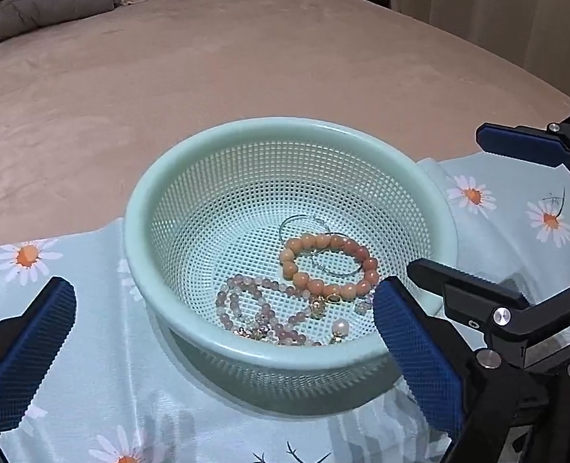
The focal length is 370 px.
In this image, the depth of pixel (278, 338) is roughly 9 in.
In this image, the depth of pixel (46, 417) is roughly 7 in.
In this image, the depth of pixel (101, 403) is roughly 8 in.
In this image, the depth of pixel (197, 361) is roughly 9 in.
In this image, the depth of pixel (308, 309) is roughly 10 in.
